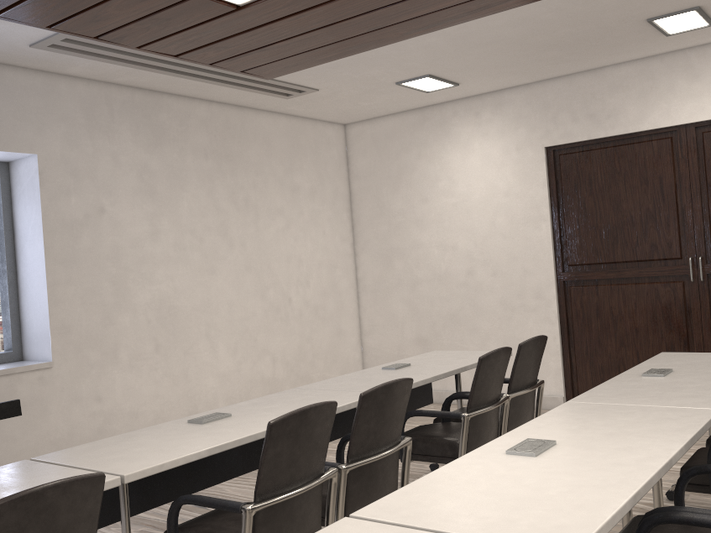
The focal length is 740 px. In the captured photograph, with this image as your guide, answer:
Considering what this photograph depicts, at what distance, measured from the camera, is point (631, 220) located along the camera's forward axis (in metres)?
6.29

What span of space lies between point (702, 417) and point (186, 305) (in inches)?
168

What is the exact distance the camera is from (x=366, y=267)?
309 inches

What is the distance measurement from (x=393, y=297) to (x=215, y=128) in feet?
8.35

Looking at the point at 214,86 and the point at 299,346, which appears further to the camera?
the point at 299,346

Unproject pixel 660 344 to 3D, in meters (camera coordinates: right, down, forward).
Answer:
(2.51, 0.64, 6.20)

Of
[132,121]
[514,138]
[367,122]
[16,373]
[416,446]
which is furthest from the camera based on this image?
[367,122]

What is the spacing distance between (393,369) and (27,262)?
8.91 ft

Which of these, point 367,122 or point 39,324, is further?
point 367,122

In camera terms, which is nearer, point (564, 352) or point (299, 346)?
point (564, 352)

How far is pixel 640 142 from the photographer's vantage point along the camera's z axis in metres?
6.22

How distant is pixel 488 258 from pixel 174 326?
9.72 feet

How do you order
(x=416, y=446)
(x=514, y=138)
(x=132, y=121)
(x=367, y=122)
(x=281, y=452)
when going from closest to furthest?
(x=281, y=452) < (x=416, y=446) < (x=132, y=121) < (x=514, y=138) < (x=367, y=122)

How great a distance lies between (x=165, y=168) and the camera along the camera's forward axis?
5.94 meters

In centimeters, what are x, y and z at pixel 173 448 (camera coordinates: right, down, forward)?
(-68, 68, 276)

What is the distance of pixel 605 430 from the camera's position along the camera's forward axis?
2575 millimetres

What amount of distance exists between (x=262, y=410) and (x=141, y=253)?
8.89 feet

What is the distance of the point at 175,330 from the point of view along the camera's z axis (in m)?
5.91

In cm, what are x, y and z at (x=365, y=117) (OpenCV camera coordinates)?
(10, -153, 766)

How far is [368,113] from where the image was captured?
7.46 metres

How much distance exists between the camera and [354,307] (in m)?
7.88

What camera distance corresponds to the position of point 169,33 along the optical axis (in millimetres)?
3156

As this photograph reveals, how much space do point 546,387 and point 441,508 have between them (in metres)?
5.11
